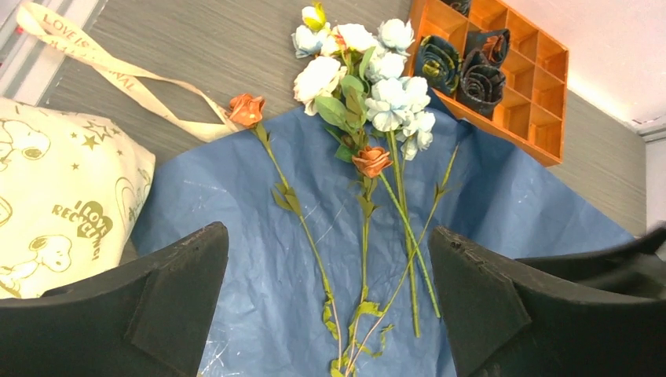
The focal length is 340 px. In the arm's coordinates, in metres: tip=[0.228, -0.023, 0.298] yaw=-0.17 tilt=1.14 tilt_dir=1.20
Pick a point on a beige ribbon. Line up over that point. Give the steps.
Beige ribbon: at (38, 19)
Where the gripper would land: (239, 253)
Error right in the image: about -0.228 m
Error up in the image: about 0.247 m
Image right, in the arm's axes = (cos(yaw), sin(yaw)) = (cos(-0.17), sin(-0.17)) = (0.986, -0.169)
Image up, in the arm's axes = (-sin(yaw), cos(yaw)) = (0.169, 0.986)
Move = error right * image right + error up * image up = -0.228 * (0.986, -0.169) + 0.247 * (0.169, 0.986) = (-0.183, 0.282) m
Goal = tip + move = (0.228, -0.023) + (-0.183, 0.282) = (0.045, 0.259) m
Distance to move = sqrt((-0.183)^2 + 0.282^2) = 0.336 m
Lined up before moving (within 0.02 m)? 0.336 >= 0.02, so no
